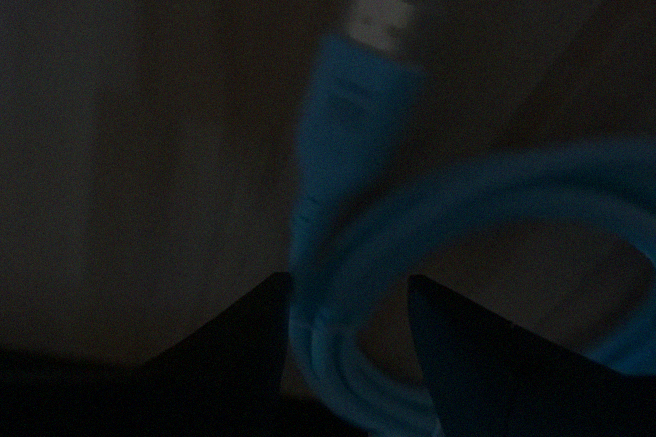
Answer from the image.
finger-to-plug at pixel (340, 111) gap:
0.050 m
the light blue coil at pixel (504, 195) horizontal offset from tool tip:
right by 0.037 m
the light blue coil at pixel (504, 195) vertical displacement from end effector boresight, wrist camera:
up by 0.028 m
